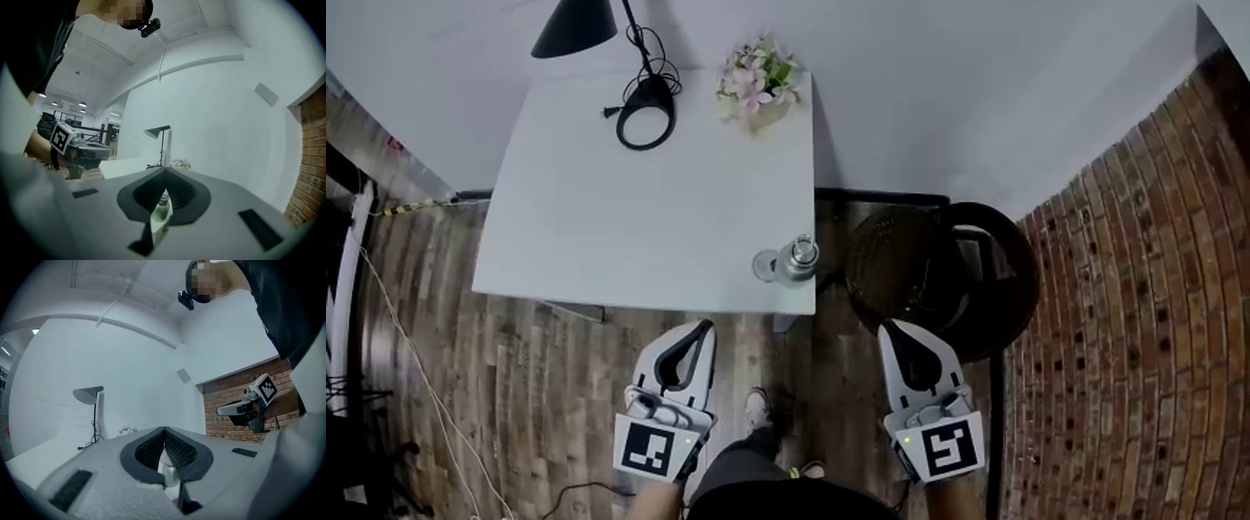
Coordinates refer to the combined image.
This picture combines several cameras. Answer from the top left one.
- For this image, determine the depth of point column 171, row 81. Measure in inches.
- Around 41 inches
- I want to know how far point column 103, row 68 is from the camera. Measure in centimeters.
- Around 224 centimeters
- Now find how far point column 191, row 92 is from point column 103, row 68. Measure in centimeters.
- Around 393 centimeters
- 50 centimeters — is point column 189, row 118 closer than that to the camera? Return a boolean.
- False
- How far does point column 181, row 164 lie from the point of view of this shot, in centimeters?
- Around 55 centimeters
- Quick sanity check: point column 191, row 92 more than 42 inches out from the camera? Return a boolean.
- False
